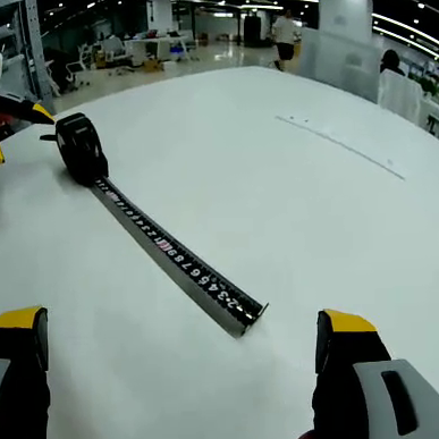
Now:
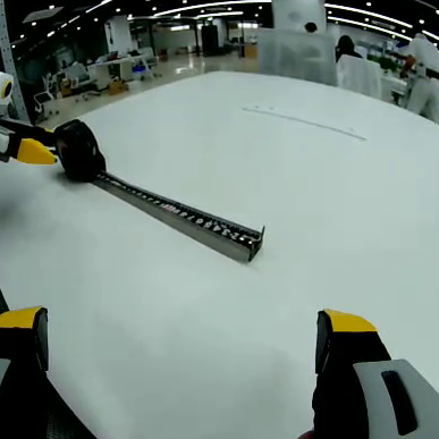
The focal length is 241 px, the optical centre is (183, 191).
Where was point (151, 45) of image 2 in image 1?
[192, 28]
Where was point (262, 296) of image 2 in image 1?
[239, 372]
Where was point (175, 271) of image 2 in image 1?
[152, 322]
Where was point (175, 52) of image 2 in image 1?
[215, 38]
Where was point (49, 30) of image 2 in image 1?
[89, 1]
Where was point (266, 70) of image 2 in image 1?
[304, 73]
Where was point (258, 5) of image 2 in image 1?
[304, 3]
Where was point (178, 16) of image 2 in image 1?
[222, 3]
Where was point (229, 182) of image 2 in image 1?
[240, 215]
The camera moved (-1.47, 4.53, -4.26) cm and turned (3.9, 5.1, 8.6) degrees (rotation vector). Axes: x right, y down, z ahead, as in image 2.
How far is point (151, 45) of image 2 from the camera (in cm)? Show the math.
Match in image 1: (192, 28)
Lens distortion: too large to triangulate
Depth ≈ 502.5 cm
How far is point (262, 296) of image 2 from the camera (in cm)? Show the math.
Match in image 1: (239, 372)
Lens distortion: too large to triangulate
Depth ≈ 16.6 cm
